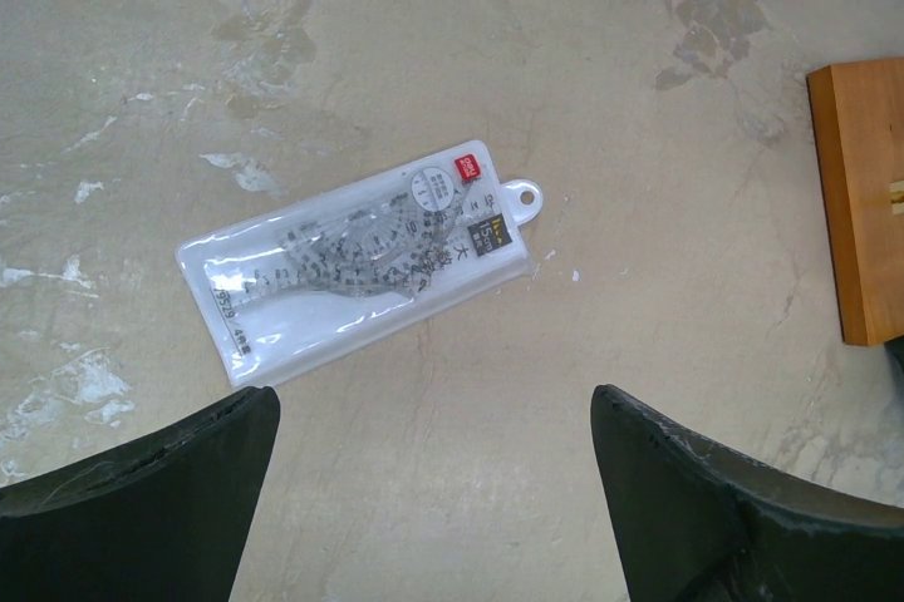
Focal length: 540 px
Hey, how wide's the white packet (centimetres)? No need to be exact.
8 centimeters
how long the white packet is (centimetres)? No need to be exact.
19 centimeters
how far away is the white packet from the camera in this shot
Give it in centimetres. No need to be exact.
29 centimeters
